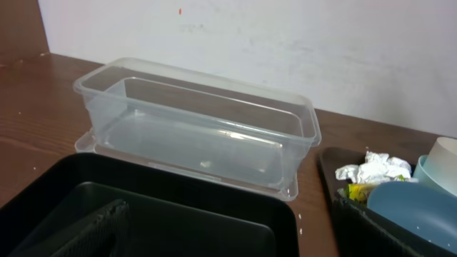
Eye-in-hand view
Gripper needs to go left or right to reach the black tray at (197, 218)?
left
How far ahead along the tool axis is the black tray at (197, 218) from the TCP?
roughly 13.0 cm
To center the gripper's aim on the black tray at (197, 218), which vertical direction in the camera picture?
down
